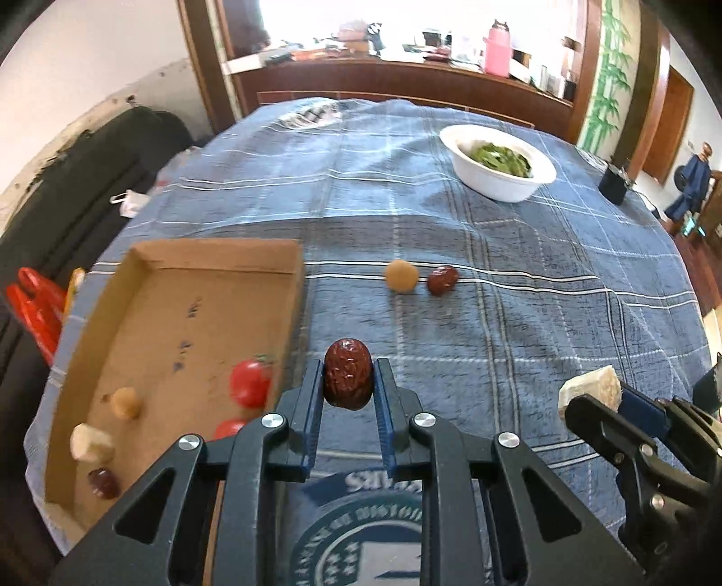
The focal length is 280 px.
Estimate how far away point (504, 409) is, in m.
0.16
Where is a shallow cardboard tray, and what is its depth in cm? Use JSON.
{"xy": [189, 270], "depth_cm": 25.0}
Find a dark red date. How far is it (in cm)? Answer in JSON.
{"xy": [348, 381], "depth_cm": 11.0}
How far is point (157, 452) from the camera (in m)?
0.15
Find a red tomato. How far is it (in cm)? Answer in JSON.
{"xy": [249, 382], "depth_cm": 15.8}
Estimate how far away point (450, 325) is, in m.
0.20
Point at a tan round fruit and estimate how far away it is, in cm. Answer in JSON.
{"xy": [126, 402], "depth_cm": 15.2}
